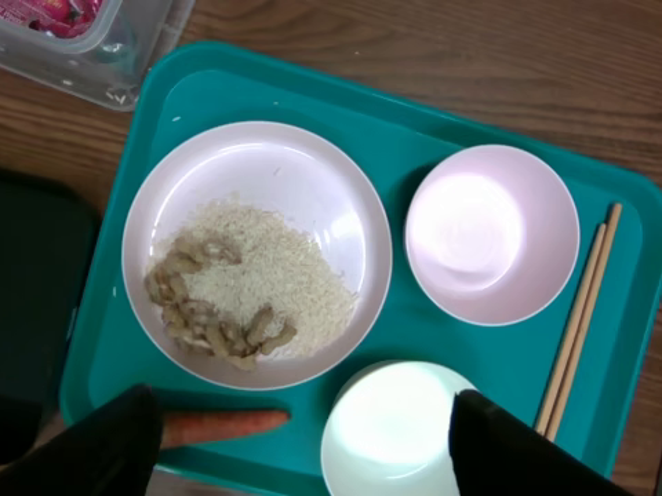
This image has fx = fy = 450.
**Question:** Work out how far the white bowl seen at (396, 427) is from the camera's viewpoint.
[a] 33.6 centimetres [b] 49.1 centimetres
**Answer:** a

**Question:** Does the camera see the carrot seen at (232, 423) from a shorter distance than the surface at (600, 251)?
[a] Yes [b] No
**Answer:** a

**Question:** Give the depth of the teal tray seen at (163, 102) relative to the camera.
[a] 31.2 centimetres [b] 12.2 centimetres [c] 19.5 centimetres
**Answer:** a

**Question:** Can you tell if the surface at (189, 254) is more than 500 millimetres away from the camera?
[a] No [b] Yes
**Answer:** a

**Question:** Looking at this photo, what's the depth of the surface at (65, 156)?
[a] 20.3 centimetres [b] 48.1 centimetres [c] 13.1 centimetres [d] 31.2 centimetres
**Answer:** d

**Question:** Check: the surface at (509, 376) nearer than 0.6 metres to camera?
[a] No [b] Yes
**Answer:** b

